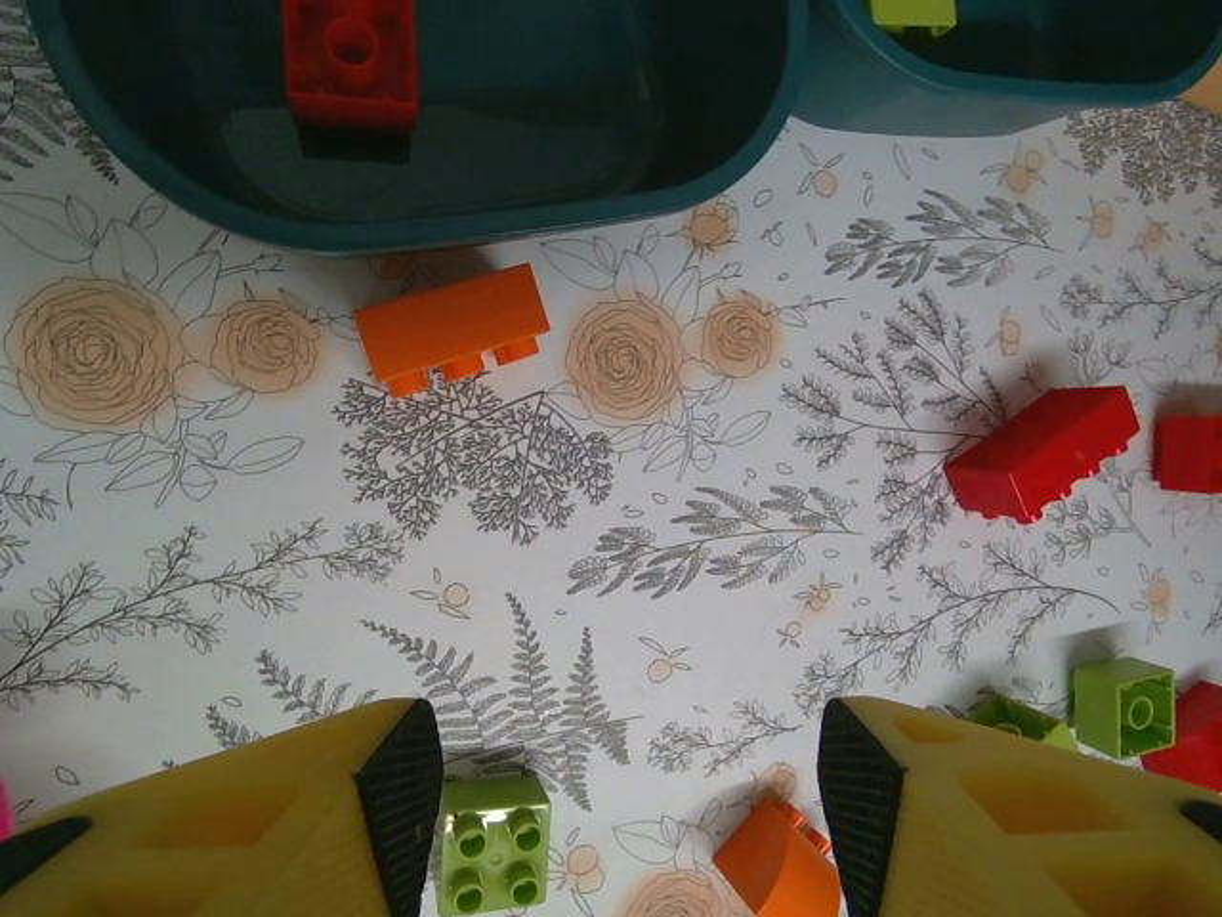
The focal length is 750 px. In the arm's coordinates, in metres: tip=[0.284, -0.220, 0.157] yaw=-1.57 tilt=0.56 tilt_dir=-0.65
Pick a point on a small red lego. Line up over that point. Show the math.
Small red lego: pixel (1024, 467)
Going straight down, the gripper lands at: (466, 567)
Offset right in the image ≈ 0.188 m
Offset up in the image ≈ 0.026 m
Image right, in the arm's axes = (cos(yaw), sin(yaw)) = (cos(-1.57), sin(-1.57)) = (0.001, -1.000)
Image up, in the arm's axes = (-sin(yaw), cos(yaw)) = (1.000, 0.001)
Move = offset right × image right + offset up × image up = 0.188 × (0.001, -1.000) + 0.026 × (1.000, 0.001) = (0.026, -0.188) m
New position = tip + move = (0.284, -0.220) + (0.026, -0.188) = (0.310, -0.408) m
Distance to move = √(0.026² + (-0.188)²) = 0.190 m
Already lined up (within 0.02 m)? 0.190 ≥ 0.02, so no
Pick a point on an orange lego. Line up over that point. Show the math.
Orange lego: pixel (443, 329)
Going straight down, the gripper lands at: (466, 567)
Offset right in the image ≈ -0.009 m
Offset up in the image ≈ 0.067 m
Image right, in the arm's axes = (cos(yaw), sin(yaw)) = (cos(-1.57), sin(-1.57)) = (0.001, -1.000)
Image up, in the arm's axes = (-sin(yaw), cos(yaw)) = (1.000, 0.001)
Move = offset right × image right + offset up × image up = -0.009 × (0.001, -1.000) + 0.067 × (1.000, 0.001) = (0.067, 0.009) m
New position = tip + move = (0.284, -0.220) + (0.067, 0.009) = (0.351, -0.211) m
Distance to move = √(0.067² + 0.009²) = 0.068 m
Already lined up (within 0.02 m)? 0.068 ≥ 0.02, so no
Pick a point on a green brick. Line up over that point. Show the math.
Green brick: pixel (1121, 696)
Going straight down, the gripper lands at: (466, 567)
Offset right in the image ≈ 0.257 m
Offset up in the image ≈ -0.068 m
Image right, in the arm's axes = (cos(yaw), sin(yaw)) = (cos(-1.57), sin(-1.57)) = (0.001, -1.000)
Image up, in the arm's axes = (-sin(yaw), cos(yaw)) = (1.000, 0.001)
Move = offset right × image right + offset up × image up = 0.257 × (0.001, -1.000) + (-0.068) × (1.000, 0.001) = (-0.068, -0.257) m
New position = tip + move = (0.284, -0.220) + (-0.068, -0.257) = (0.216, -0.477) m
Distance to move = √((-0.068)² + (-0.257)²) = 0.266 m
Already lined up (within 0.02 m)? 0.266 ≥ 0.02, so no
